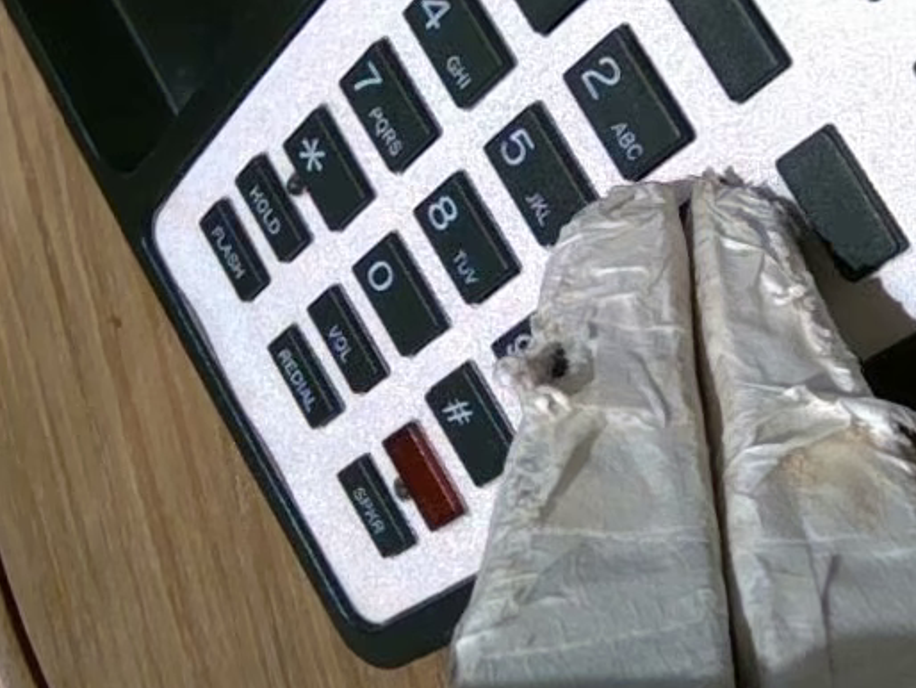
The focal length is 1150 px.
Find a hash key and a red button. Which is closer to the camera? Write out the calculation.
Hash key: pixel (628, 109), depth ≈ 12.5 cm
Red button: pixel (414, 460), depth ≈ 15.9 cm
Comparison: 12.5 < 15.9
Answer: hash key
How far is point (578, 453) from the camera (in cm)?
8.7
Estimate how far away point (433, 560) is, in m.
0.165
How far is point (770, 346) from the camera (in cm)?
9.6
